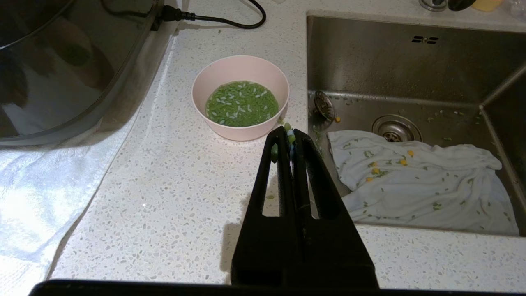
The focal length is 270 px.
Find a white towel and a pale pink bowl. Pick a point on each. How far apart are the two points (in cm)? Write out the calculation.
White towel: at (426, 186), depth: about 54.6 cm
Pale pink bowl: at (234, 68), depth: about 37.3 cm
Difference in the image plane: about 42.0 cm
Depth difference = 54.6 - 37.3 = 17.3 cm
Distance = sqrt(difference in the image plane^2 + depth difference^2) = sqrt(42.0^2 + 17.3^2) = 45.4 cm
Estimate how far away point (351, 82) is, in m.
0.64
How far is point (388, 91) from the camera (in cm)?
64.8
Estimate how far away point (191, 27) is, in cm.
45.9
